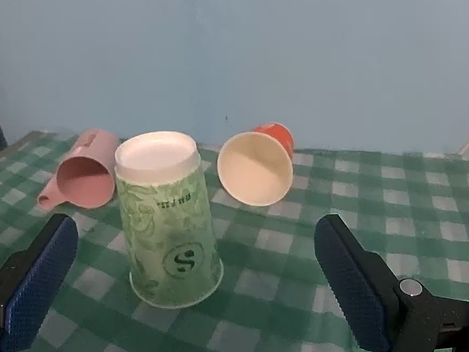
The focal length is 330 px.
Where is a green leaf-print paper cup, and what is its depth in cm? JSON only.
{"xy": [176, 265], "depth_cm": 23.4}
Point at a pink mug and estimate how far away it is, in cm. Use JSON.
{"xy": [83, 181], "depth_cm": 41.8}
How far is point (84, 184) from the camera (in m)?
0.41
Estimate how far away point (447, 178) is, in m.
0.37
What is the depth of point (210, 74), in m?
0.48
